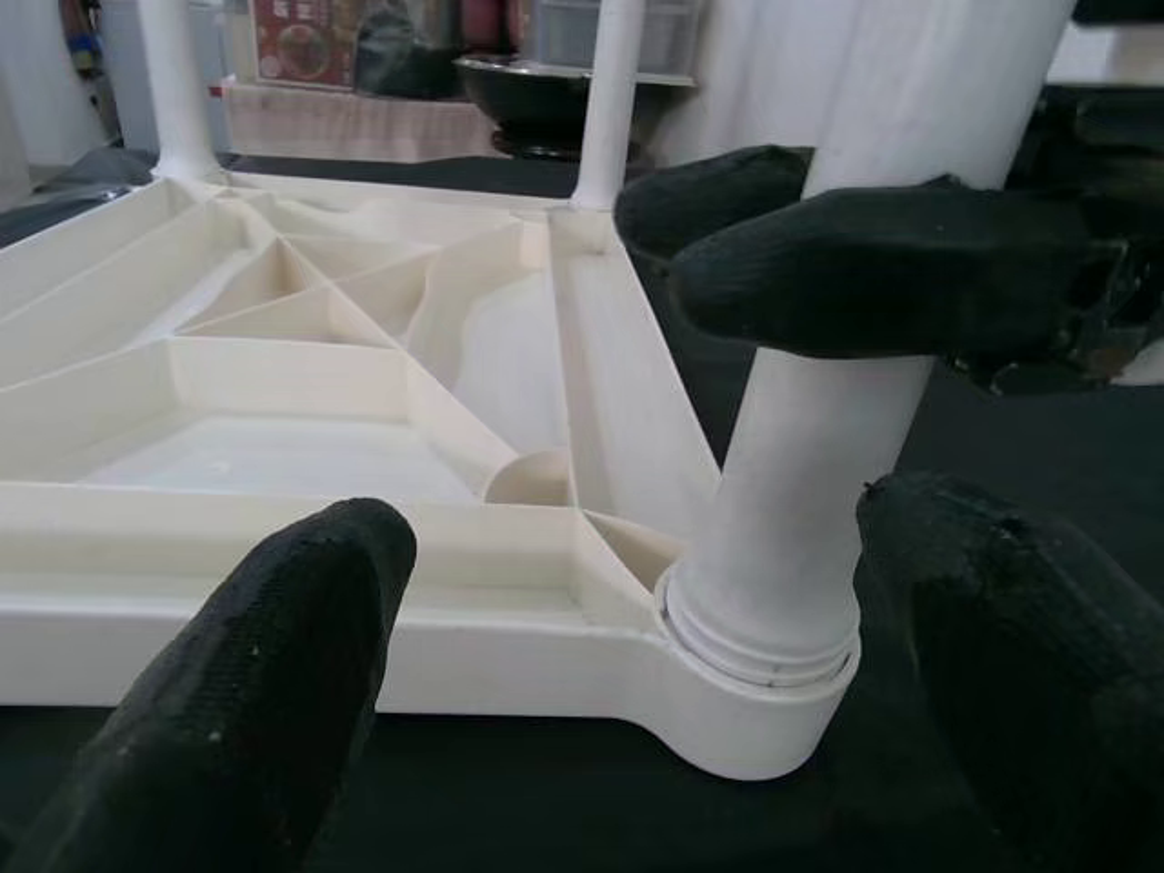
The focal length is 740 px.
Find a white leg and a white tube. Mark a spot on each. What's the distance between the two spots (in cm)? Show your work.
White leg: at (175, 86), depth: about 52.0 cm
White tube: at (615, 44), depth: about 57.0 cm
Offset across the image: about 32.2 cm
Depth offset = 57.0 - 52.0 = 5.0 cm
Distance = sqrt(offset across the image^2 + depth offset^2) = sqrt(32.2^2 + 5.0^2) = 32.6 cm
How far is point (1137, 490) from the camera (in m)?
0.32
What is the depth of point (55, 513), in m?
0.18
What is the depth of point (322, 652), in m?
0.07
